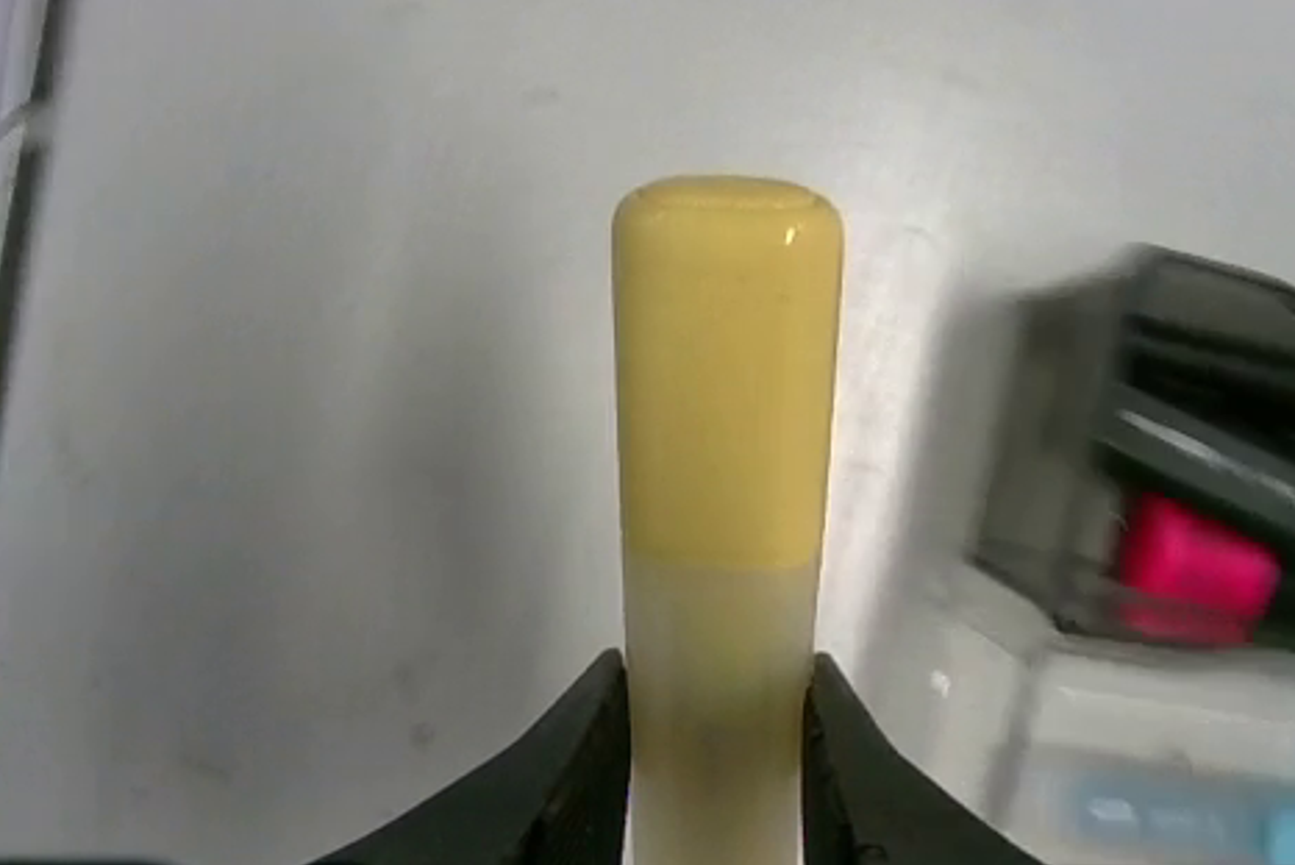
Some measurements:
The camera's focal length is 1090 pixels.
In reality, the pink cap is 0.039 m wide.
